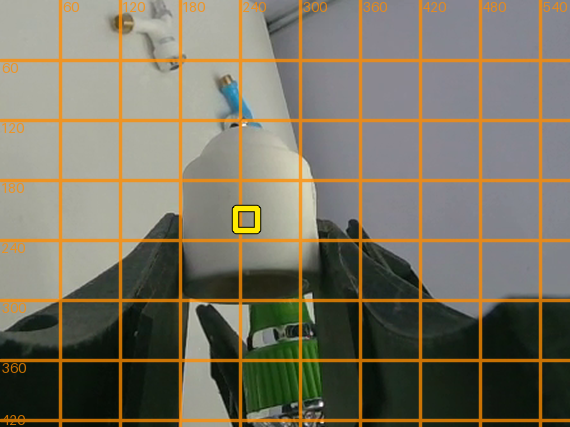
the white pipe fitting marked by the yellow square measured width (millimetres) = 34
